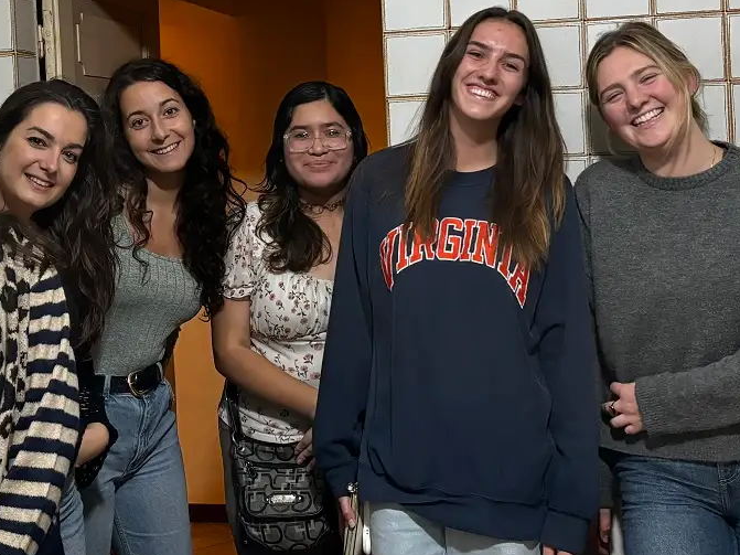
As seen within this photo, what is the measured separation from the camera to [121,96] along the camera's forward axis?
225 cm

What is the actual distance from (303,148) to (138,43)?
1.21m

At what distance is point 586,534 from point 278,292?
0.72 m

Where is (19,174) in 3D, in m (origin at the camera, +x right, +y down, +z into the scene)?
(-0.61, -0.18, 1.96)

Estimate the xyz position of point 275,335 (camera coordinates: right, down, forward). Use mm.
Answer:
(-190, 112, 2300)

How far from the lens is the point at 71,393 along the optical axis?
1.82m

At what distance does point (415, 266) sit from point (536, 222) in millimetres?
223

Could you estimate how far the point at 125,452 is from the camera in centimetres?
224

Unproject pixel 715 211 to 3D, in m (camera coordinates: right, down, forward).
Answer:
(0.61, -0.12, 2.10)

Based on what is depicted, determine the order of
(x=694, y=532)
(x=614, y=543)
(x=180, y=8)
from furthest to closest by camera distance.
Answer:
1. (x=180, y=8)
2. (x=614, y=543)
3. (x=694, y=532)

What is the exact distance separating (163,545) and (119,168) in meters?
0.74

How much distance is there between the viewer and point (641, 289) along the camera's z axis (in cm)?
212

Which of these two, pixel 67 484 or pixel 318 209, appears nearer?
pixel 67 484

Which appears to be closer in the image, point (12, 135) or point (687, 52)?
point (12, 135)

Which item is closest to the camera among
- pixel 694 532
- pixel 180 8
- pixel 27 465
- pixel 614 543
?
pixel 27 465

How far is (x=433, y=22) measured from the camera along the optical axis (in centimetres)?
245

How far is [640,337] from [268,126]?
2821mm

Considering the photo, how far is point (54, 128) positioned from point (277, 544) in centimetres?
92

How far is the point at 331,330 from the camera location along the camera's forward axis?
210 centimetres

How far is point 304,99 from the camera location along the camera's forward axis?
90.0 inches

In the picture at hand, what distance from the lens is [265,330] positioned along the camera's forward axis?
230 cm

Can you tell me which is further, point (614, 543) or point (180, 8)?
point (180, 8)

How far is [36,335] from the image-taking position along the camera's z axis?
1801 mm
